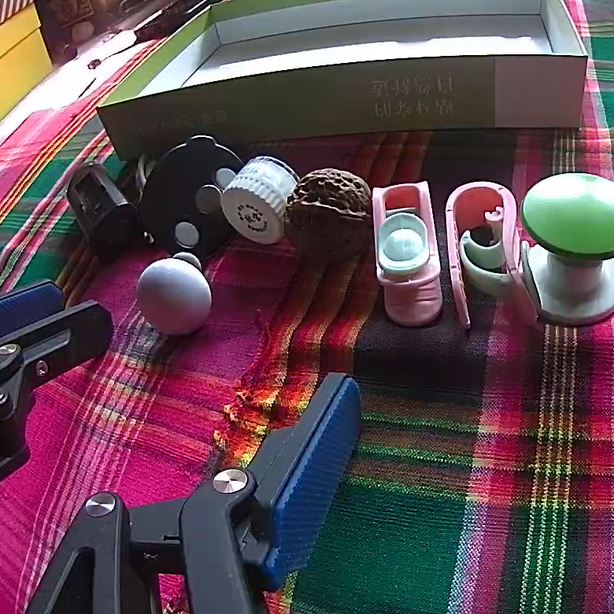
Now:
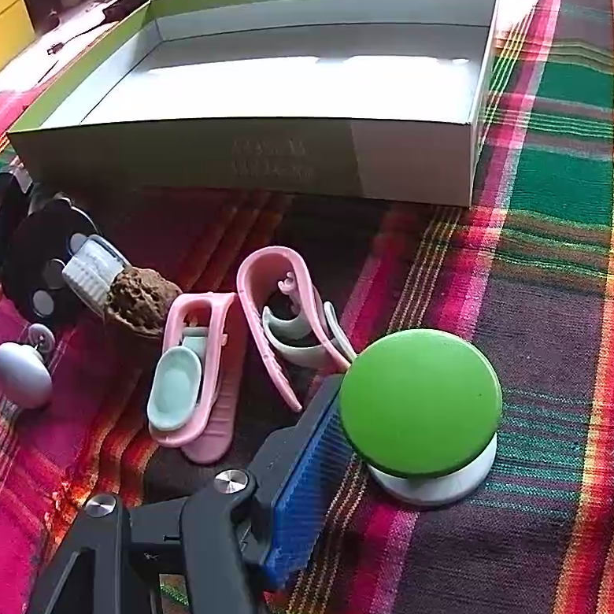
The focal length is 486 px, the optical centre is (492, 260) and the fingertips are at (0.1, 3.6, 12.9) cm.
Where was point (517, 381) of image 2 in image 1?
out of view
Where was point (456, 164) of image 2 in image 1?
[575, 90]
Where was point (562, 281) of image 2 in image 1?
out of view
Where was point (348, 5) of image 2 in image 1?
[407, 1]
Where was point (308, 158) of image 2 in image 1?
[451, 94]
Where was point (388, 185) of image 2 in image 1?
[519, 113]
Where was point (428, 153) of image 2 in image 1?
[555, 83]
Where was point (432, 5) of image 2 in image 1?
out of view
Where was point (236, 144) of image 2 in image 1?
[380, 85]
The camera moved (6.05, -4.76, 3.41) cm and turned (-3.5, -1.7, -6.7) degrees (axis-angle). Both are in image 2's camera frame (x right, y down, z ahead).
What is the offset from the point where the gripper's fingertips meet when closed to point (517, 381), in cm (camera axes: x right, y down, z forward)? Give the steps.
Same point in image 1: out of view, so can't triangulate
Estimated depth ≈ 13.1 cm
Right of the camera = (x - centre x) × depth / focal length = (517 - 492) × 13.1 / 486 = 0.7 cm
Down from the camera = (y - centre y) × depth / focal length = (381 - 260) × 13.1 / 486 = 3.3 cm
Offset = (right, down, depth) - fingertips = (0.7, 3.3, 13.1) - (0.1, 3.6, 12.9) = (0.6, -0.3, 0.2) cm
Between the fingers? yes
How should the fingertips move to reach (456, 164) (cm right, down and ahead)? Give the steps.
Same point in image 1: (575, 90)
Lens distortion: small
Without the rotation = (575, 90) rotated by (3.5, 1.7, 6.7) degrees = (614, 67)
Parallax in x = 614 - 456 = 158 px
Pixels from centre = 614 - 492 = 122 px
Depth = (focal length × move right - pixels from centre × move ahead) / parallax = (486 × 6.05 - 122 × 3.41) / 158 = (2940.3 - 416.02) / 158 = 2524.28 / 158 = 16.0 cm
Right of the camera = (x - centre x) × depth / focal length = (456 - 492) × 16.0 / 486 = -1.2 cm
Down from the camera = (y - centre y) × depth / focal length = (164 - 260) × 16.0 / 486 = -3.2 cm
Offset = (right, down, depth) - fingertips = (-1.2, -3.2, 16.0) - (0.1, 3.6, 12.9) = (-1.3, -6.8, 3.1) cm
Between the fingers? no
